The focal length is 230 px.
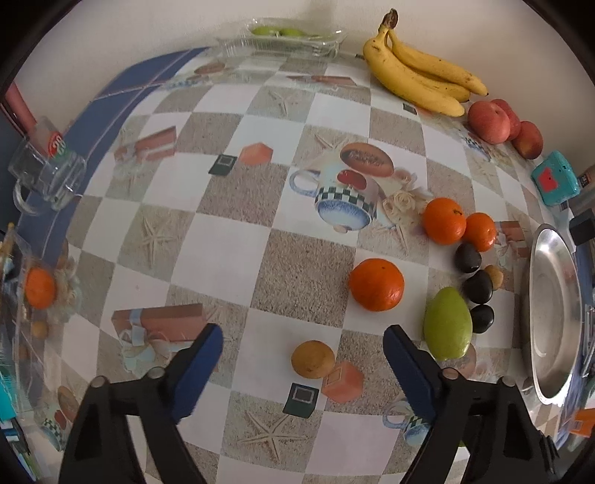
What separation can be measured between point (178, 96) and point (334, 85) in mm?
206

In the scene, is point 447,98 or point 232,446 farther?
point 447,98

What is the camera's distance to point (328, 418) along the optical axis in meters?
0.13

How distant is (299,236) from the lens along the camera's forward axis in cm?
17.0

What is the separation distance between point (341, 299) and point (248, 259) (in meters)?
0.07

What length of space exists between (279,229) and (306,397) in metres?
0.12

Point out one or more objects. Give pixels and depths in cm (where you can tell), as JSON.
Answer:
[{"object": "small round tan fruit", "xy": [312, 359], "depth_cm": 12.6}, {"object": "table", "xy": [223, 238], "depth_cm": 16.6}, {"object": "glass mug", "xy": [48, 175]}]

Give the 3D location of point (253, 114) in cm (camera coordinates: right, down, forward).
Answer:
(-5.2, -15.7, 20.2)

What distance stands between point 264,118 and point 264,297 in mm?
179

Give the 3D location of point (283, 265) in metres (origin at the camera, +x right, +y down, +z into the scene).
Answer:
(-0.013, 0.002, 0.163)

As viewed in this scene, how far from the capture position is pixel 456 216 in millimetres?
149

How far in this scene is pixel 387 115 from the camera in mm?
215

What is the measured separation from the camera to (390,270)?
0.14 m

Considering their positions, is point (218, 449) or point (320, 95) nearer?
point (218, 449)

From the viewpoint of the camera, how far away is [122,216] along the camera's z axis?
0.17 metres

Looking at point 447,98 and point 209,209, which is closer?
point 209,209

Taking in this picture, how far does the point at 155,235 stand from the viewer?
0.16 meters

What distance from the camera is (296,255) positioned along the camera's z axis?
166 millimetres
